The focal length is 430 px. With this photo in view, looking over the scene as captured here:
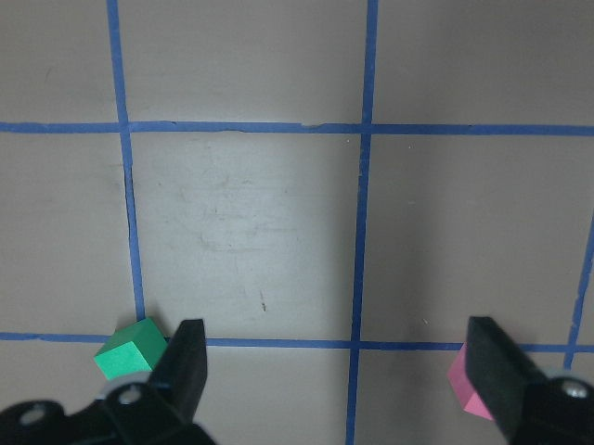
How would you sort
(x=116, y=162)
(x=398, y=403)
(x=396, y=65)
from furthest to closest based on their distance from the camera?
(x=398, y=403), (x=116, y=162), (x=396, y=65)

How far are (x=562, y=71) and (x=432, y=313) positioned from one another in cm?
27.1

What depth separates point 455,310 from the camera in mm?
473

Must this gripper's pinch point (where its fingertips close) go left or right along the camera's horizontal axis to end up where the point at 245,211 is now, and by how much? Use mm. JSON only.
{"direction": "left", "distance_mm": 73}

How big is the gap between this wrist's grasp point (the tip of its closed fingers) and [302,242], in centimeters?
29.9

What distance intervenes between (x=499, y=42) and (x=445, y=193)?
0.485 ft

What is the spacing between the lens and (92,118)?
0.428 metres

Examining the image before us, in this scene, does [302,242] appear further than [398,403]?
No

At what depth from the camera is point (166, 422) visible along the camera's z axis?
86 millimetres

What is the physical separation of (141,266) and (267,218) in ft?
0.487

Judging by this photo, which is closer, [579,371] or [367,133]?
[367,133]

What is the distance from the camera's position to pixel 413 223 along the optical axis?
17.65 inches

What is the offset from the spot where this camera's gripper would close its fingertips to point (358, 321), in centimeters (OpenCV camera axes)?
(4.8, 7.2, 32.0)

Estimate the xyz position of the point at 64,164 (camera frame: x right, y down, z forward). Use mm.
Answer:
(-244, -58, 441)

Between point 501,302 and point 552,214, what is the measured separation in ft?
0.350

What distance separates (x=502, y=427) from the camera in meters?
0.116

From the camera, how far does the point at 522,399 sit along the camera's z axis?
4.22 inches

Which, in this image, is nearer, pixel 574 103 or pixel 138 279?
pixel 574 103

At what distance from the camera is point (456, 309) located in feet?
1.550

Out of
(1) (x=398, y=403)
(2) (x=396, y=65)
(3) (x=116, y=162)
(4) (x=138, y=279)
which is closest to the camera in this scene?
(2) (x=396, y=65)

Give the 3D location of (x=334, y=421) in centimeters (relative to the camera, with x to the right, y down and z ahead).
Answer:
(3.6, 23.8, 51.5)

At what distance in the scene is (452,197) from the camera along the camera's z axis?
0.440 meters

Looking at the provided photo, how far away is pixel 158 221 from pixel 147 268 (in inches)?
2.20

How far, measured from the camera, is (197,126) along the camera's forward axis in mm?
428

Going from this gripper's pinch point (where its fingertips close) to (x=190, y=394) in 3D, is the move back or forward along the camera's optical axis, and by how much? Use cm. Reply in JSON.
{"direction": "back", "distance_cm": 3.4}

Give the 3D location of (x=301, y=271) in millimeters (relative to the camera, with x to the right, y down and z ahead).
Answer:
(-4, 54, 466)

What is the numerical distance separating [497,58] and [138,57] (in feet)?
1.108
